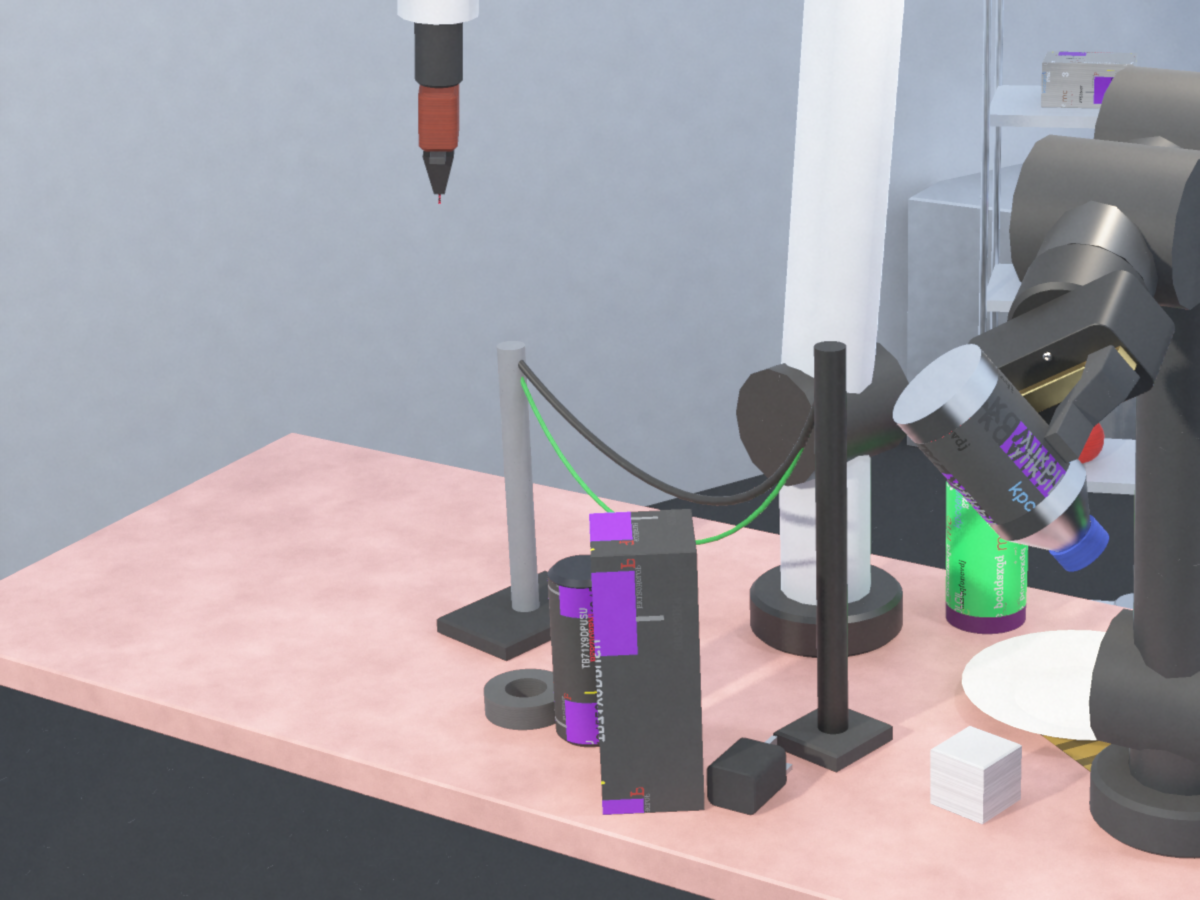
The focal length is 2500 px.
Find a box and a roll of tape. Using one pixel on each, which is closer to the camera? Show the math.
Box: at (647, 661), depth ≈ 168.3 cm
Roll of tape: at (520, 699), depth ≈ 185.3 cm
Comparison: 168.3 < 185.3
Closer to the camera: box
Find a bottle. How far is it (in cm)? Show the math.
Position in the image: (1000, 456)
Opposite edges: (923, 369), (1093, 560)
Size in the image = √((1093 - 923)² + (560 - 369)²) = 256 px
Actual size ≈ 13.7 cm
Depth = focal length × actual size / size in the image = 2500 × 13.7 / 256 = 133.8 cm
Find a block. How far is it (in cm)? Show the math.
Position in the image: (975, 774)
Opposite edges: (974, 820), (977, 729)
Size in the image = √((977 - 974)² + (820 - 729)²) = 91 px
Actual size ≈ 6.4 cm
Depth = focal length × actual size / size in the image = 2500 × 6.4 / 91 = 175.8 cm
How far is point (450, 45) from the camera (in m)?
2.164
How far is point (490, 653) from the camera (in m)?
1.964
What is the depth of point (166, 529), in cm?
223.1
